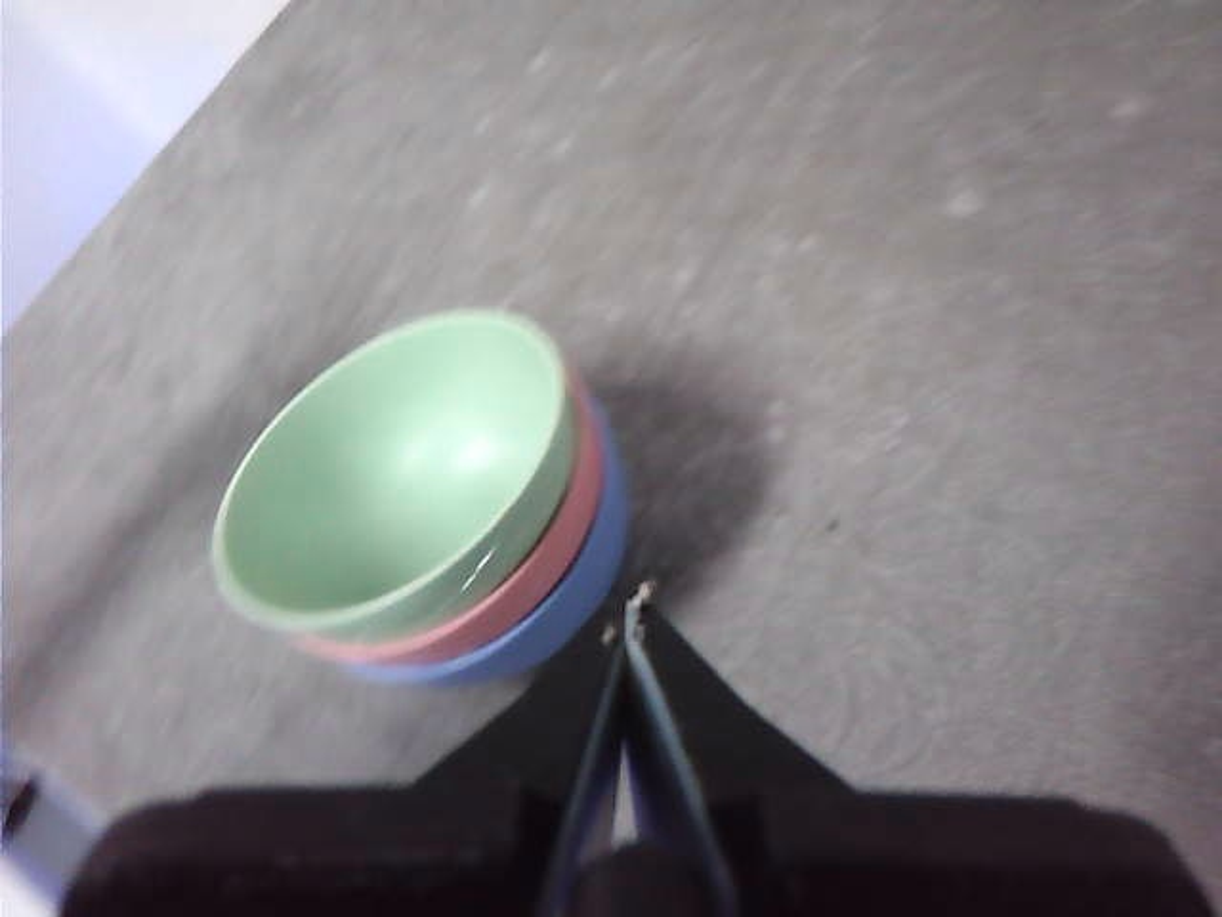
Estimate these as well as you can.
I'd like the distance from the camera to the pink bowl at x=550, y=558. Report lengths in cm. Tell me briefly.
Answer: 30.3 centimeters.
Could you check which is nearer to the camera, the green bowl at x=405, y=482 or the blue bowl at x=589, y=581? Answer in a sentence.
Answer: The blue bowl is nearer.
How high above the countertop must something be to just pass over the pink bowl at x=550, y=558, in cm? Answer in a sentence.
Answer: It reaches 9.4 centimeters.
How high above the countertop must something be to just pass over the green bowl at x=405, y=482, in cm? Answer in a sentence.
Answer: Its top is 11.7 centimeters up.
